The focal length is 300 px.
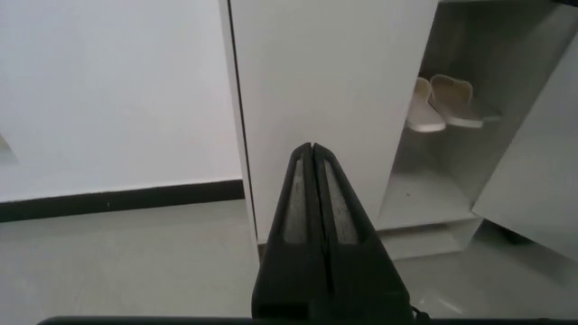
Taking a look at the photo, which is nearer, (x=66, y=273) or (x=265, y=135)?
(x=265, y=135)

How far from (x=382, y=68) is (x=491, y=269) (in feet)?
1.83

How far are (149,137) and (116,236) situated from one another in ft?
0.83

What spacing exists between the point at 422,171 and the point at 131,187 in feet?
2.24

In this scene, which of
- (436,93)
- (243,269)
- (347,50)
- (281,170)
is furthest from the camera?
(243,269)

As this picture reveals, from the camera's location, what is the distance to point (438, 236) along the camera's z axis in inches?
26.12

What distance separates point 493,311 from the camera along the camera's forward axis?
563mm

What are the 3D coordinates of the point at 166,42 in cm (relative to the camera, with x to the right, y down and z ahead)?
(-21.6, -21.7, 51.9)

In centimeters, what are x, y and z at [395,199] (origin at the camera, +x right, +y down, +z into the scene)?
(21.7, 7.0, 60.3)

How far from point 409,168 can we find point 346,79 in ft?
1.35

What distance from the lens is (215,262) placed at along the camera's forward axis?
0.64 metres

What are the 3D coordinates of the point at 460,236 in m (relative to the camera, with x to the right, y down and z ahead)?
(0.371, 0.153, 0.635)

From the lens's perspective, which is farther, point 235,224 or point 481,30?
point 235,224

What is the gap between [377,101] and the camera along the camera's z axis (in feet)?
1.20

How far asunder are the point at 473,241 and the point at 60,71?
92.3 cm

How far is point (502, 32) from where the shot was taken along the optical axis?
485mm

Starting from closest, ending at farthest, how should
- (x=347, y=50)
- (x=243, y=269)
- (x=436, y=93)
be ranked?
(x=347, y=50)
(x=436, y=93)
(x=243, y=269)

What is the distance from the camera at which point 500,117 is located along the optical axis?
1.641ft

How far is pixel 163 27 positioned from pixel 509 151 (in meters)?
0.61

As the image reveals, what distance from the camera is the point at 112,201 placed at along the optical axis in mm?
718

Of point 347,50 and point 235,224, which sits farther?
point 235,224

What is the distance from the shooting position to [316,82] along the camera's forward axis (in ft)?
1.09

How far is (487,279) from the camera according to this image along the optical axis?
24.22 inches
